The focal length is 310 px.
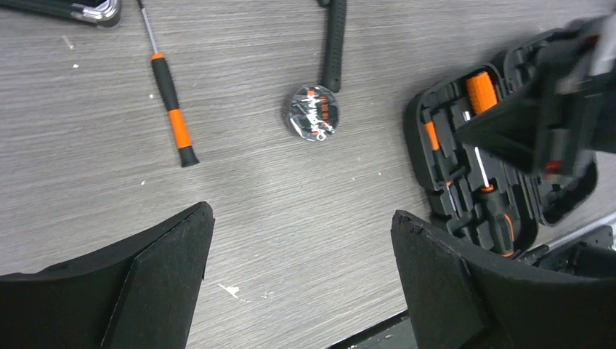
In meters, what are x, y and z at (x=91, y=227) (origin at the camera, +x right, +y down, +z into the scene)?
(-0.174, 0.042, 0.250)

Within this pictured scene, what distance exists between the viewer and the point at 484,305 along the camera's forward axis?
71 mm

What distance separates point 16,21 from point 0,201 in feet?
0.43

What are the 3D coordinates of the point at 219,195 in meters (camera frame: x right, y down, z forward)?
(-0.081, 0.018, 0.288)

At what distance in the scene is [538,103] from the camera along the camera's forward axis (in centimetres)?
21.4

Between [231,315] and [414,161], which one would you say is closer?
[231,315]

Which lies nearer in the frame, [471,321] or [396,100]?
[471,321]

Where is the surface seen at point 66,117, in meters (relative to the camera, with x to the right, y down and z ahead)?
(-0.187, -0.045, 0.240)

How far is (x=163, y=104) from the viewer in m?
0.27

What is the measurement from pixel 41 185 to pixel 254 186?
0.17m

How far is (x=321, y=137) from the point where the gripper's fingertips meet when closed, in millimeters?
165

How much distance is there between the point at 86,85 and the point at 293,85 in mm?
174

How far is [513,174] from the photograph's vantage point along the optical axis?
405 mm

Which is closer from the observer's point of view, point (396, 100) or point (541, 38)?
point (396, 100)

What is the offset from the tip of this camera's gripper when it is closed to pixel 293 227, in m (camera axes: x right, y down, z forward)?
(-0.011, 0.034, 0.170)

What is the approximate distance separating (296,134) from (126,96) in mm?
151

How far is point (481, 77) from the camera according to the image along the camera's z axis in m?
0.36

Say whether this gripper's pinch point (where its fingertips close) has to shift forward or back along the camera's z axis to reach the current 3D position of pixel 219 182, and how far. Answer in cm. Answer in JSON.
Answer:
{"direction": "forward", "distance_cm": 13.8}

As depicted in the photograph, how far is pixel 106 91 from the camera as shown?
249 mm

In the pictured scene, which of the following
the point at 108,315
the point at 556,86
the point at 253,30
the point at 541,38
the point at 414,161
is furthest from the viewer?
the point at 541,38

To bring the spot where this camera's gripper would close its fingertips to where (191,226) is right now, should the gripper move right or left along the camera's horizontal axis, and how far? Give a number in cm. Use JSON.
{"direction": "left", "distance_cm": 4.1}

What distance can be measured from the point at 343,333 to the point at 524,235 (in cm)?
28.4

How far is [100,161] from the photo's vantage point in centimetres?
25.0

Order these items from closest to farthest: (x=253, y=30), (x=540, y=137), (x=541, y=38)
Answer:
(x=540, y=137) < (x=253, y=30) < (x=541, y=38)

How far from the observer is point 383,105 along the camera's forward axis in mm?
353

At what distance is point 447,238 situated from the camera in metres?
0.10

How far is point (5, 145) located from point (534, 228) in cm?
57.3
